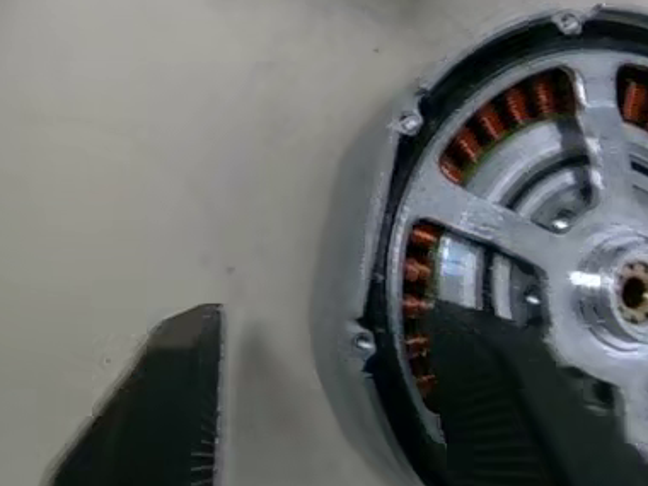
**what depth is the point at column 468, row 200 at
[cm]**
about 11.1 centimetres

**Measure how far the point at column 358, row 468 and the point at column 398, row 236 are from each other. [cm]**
about 4.4 centimetres

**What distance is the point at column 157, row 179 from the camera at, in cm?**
about 12.2 centimetres

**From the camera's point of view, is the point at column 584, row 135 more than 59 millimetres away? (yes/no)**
yes

